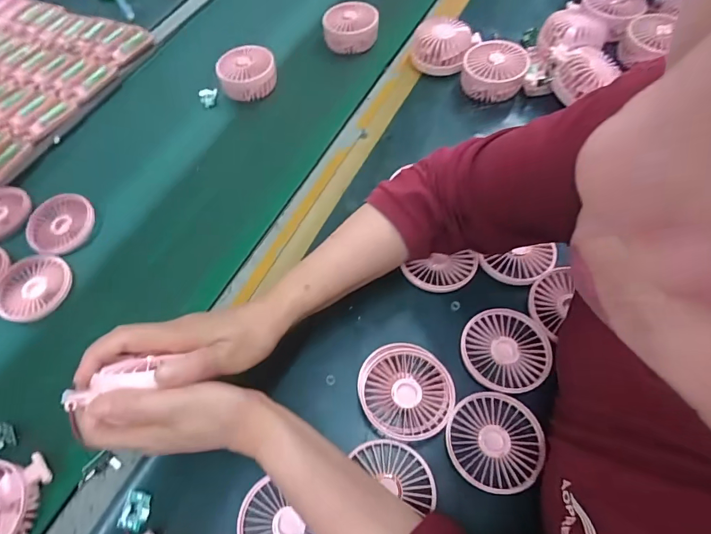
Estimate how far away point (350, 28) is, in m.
0.65
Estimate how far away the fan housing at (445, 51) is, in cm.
61.9
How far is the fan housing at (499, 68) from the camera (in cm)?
59.5
